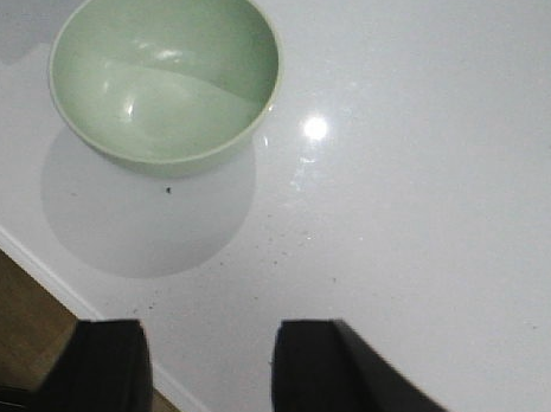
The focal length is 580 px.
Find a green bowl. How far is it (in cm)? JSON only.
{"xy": [162, 66], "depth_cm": 40.3}
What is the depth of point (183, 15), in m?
0.377
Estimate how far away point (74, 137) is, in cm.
38.4
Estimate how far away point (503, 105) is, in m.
0.386
